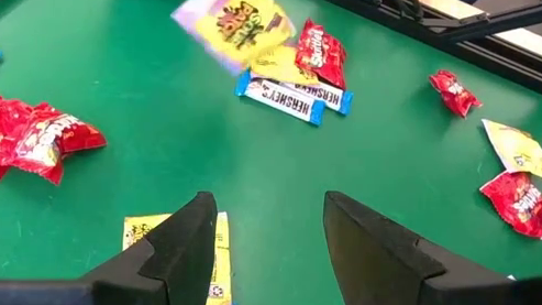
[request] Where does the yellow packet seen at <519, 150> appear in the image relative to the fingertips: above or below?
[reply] above
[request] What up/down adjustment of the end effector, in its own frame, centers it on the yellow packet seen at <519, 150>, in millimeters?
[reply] down: 89 mm
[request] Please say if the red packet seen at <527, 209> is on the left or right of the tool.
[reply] right
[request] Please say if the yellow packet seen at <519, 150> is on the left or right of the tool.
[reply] right
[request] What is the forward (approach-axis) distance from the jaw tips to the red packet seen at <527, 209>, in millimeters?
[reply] 231 mm
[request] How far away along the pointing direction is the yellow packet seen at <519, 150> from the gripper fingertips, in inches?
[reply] 11.5 in
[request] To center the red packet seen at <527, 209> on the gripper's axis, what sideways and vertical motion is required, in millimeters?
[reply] right: 289 mm, then down: 133 mm
